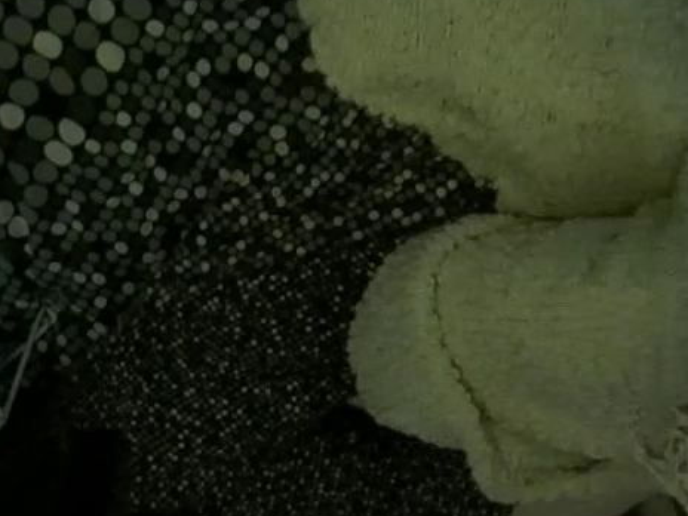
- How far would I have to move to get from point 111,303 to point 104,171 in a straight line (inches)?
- A string stretched from point 111,303 to point 104,171 would measure 5.2 inches.
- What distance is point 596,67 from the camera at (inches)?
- Point 596,67 has a depth from the camera of 29.9 inches.
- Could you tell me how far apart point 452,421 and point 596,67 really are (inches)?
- Point 452,421 and point 596,67 sit about 10.6 inches from each other.
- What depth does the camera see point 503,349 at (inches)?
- The depth of point 503,349 is 31.0 inches.
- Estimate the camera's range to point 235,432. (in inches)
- The depth at point 235,432 is 35.1 inches.
